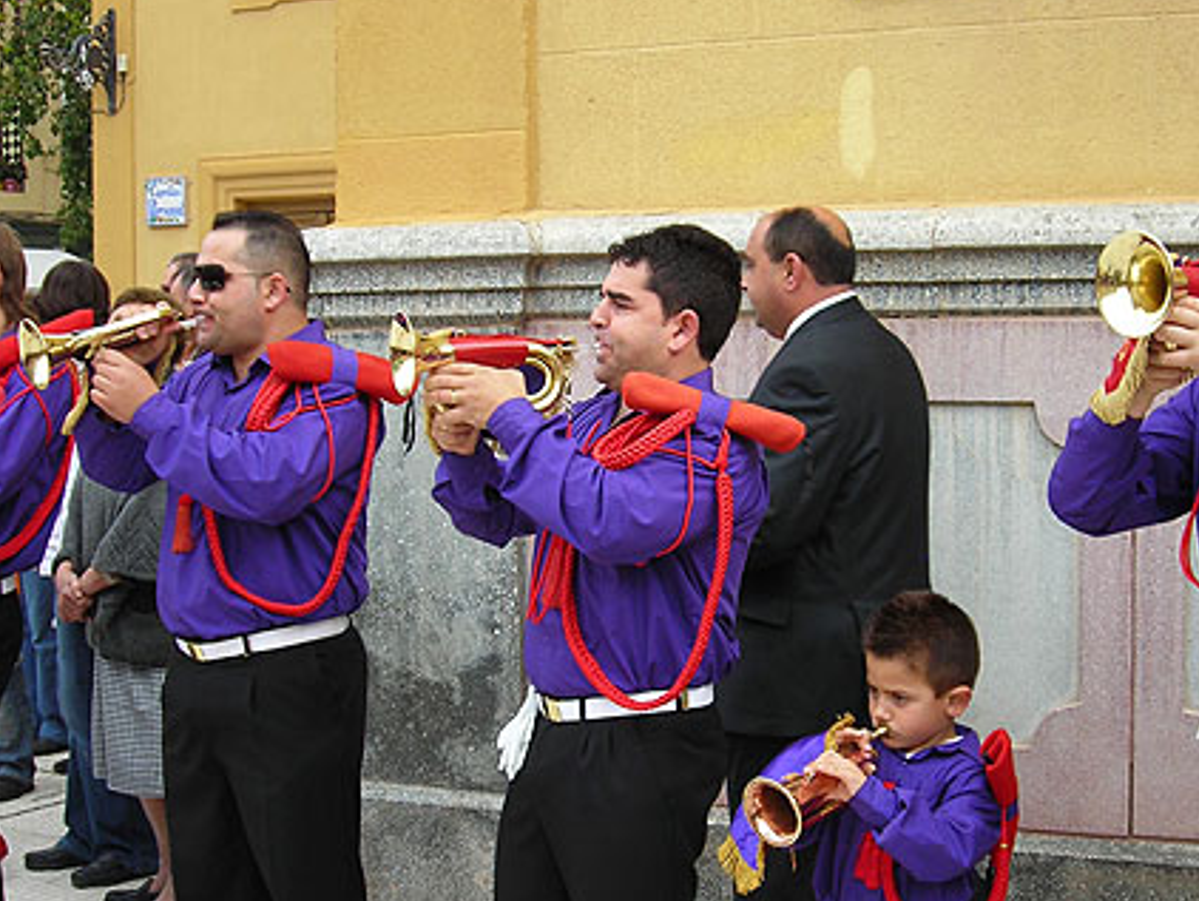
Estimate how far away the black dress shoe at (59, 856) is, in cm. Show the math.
Edges: (24, 867), (85, 856)
Real size across the view ≈ 21.3 cm
Size in the image = √((85 − 24)² + (867 − 856)²) = 62 px
Focal length ≈ 2000 px
Depth = focal length × real size / size in the image = 2000 × 21.3 / 62 = 687.1 cm
